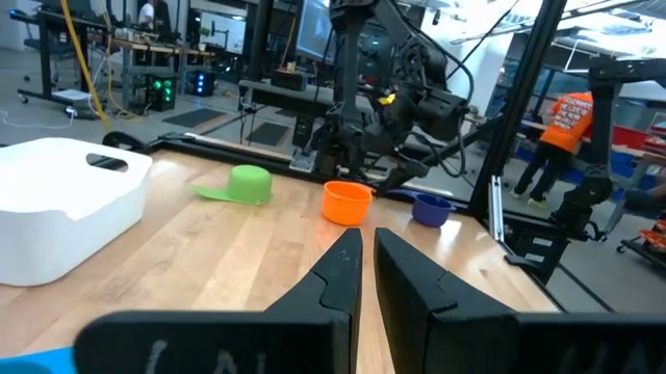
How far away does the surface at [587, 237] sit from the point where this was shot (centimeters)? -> 79.4 centimeters.
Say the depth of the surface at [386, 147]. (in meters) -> 0.601 meters.
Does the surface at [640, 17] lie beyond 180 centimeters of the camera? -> Yep.
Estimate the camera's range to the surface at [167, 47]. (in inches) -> 181.3 inches.
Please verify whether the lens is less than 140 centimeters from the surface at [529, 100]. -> Yep.
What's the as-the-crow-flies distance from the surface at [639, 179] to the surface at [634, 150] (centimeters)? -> 41.2 centimeters.
